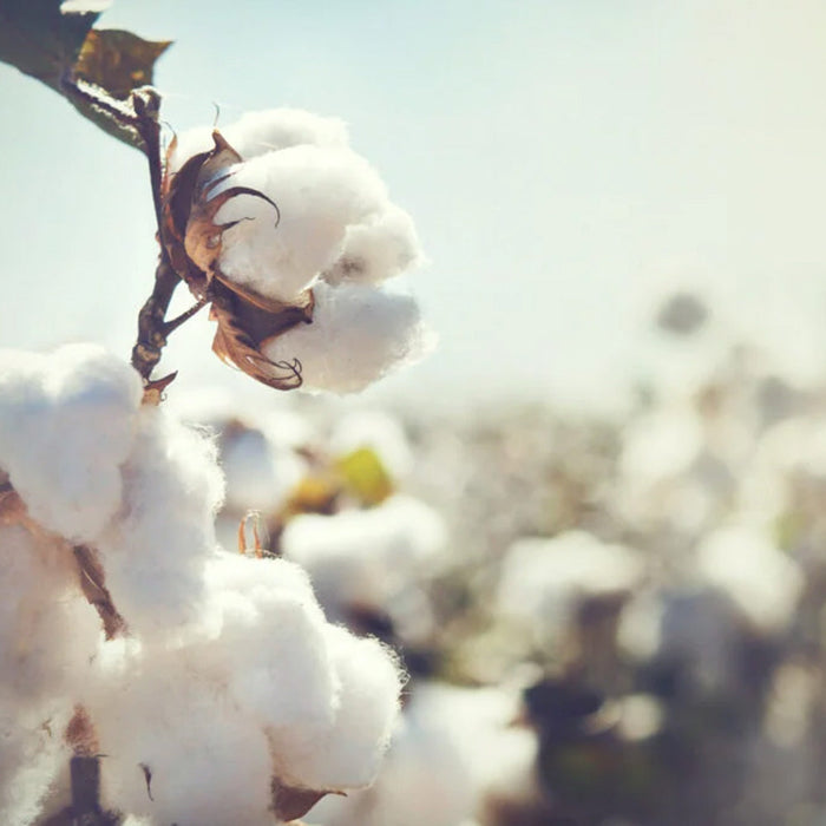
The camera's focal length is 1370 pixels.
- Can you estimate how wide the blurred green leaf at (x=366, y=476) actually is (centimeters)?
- 2.7 cm
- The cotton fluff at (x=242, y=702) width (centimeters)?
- 7.3 cm
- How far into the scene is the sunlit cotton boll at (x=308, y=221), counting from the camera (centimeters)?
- 32.2 cm
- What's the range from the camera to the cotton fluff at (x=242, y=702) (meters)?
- 0.326 m
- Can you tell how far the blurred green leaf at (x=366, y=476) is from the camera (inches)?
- 25.0 in
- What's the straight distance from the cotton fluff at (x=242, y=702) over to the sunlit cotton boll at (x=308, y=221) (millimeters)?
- 116 mm
